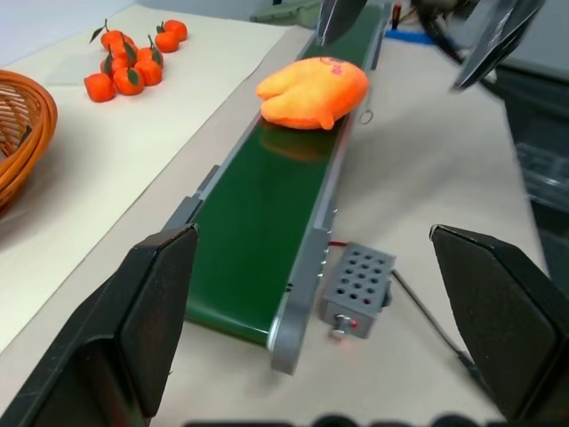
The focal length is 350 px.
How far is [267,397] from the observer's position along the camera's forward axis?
217 millimetres

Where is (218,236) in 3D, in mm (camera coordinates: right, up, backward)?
(-42, -13, -225)

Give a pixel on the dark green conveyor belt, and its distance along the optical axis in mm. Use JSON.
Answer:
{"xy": [257, 241], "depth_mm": 222}

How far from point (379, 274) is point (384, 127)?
9.65 inches

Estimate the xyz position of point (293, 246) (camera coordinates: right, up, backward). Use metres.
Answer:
(0.006, -0.019, -0.219)

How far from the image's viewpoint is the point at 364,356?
9.30 inches

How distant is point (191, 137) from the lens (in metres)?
0.41

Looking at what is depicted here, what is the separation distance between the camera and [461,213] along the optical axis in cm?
33.3

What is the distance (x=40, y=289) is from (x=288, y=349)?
0.682 ft

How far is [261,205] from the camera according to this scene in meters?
0.24

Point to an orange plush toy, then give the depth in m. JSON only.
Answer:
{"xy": [313, 92], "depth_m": 0.290}

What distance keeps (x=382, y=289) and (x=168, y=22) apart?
598mm

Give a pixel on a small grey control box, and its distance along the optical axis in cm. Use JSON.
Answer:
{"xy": [357, 292], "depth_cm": 23.7}

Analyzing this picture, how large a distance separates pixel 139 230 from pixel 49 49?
1.504 feet

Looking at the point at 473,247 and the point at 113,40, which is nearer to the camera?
the point at 473,247

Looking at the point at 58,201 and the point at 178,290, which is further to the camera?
the point at 58,201

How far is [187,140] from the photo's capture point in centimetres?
40.5

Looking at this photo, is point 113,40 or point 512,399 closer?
point 512,399

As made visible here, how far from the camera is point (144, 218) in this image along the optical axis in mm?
318

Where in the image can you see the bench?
(462, 151)

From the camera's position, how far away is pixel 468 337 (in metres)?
0.08
